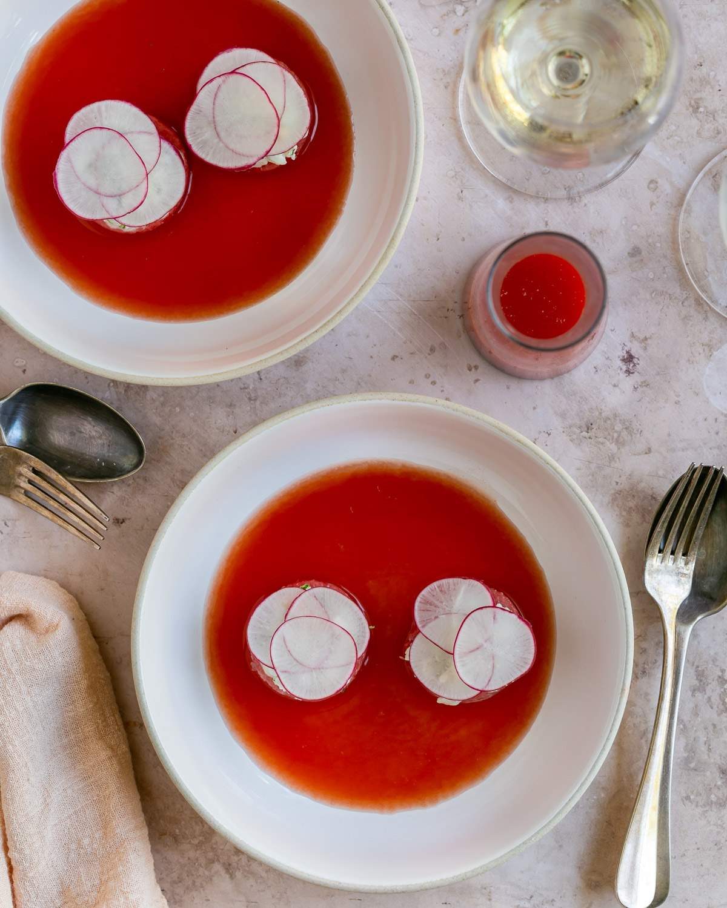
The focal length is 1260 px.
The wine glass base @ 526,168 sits 22.2 inches from the camera.
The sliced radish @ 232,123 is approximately 1.6 inches in width.
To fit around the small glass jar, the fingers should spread 2.5 inches.
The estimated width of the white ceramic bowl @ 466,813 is 8.4 inches.
